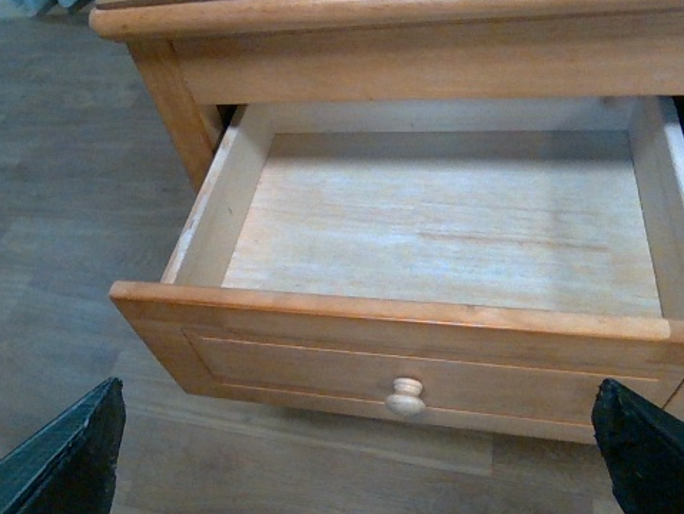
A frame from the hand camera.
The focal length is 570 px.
Query: If you measured from the camera, would the round knob at (405, 400) or pixel (90, 444) be closer?
Result: Pixel (90, 444)
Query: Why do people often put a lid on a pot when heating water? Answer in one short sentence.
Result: A lid keeps heat in, so the water boils sooner.
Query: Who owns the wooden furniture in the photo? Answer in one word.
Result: Unknown
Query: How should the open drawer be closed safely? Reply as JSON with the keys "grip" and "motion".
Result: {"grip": "hold the knob or press on the middle of the front panel", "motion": "push slowly and straight in"}
Query: Taking pixel (314, 473) as the closer one, how much farther is pixel (96, 178)? No need to be exact.
Result: Approximately 409 mm
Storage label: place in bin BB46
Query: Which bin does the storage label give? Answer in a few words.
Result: Bin BB46
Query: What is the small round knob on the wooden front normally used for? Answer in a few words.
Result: Pulling the drawer open
